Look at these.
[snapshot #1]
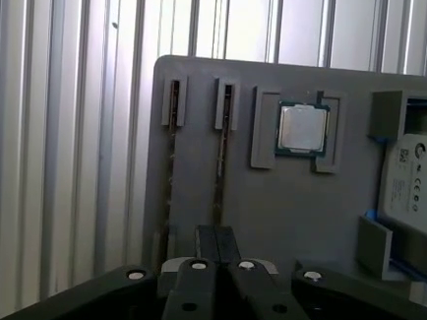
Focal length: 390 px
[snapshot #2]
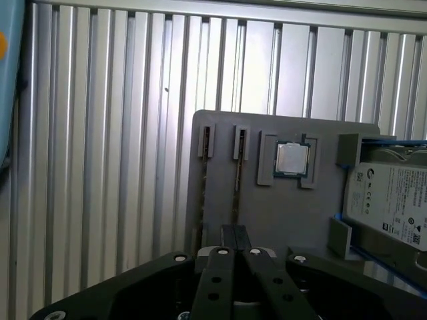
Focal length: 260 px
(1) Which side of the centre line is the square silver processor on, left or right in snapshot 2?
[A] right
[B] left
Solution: A
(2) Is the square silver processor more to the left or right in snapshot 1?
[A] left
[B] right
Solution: B
